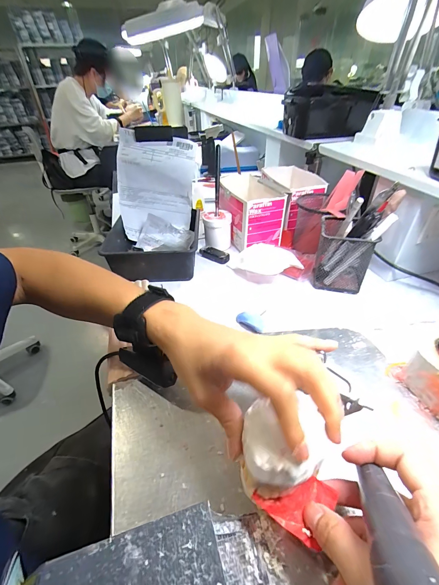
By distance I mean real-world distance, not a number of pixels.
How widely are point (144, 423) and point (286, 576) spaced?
6.57 inches

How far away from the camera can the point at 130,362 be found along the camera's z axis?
0.306 m

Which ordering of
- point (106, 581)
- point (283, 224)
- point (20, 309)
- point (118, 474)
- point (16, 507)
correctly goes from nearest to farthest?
point (106, 581) → point (118, 474) → point (16, 507) → point (283, 224) → point (20, 309)

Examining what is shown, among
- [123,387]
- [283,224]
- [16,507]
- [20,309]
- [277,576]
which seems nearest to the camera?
[277,576]

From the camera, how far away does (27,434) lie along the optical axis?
120.8cm

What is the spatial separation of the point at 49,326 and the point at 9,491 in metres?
1.270

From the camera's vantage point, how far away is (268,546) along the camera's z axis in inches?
8.10

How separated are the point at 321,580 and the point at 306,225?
0.478 metres

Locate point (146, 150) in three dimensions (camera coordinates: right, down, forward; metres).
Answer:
(-0.137, -0.268, 0.515)

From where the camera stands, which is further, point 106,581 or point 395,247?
point 395,247

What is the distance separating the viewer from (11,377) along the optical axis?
1375mm

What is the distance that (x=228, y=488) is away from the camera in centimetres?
23.5

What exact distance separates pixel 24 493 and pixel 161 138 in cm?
62.2

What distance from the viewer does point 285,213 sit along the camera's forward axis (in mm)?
513

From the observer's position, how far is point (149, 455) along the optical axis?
261mm

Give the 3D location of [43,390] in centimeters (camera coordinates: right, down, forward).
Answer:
(-89.8, 50.1, 140.1)

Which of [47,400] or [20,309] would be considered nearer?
[47,400]

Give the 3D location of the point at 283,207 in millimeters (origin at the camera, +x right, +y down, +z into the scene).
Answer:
(116, -154, 496)

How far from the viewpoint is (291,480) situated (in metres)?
0.180

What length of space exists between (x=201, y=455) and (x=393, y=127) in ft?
1.941

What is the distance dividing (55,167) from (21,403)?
1.594 metres

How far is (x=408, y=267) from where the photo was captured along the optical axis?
447 mm

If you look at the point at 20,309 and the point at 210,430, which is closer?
the point at 210,430
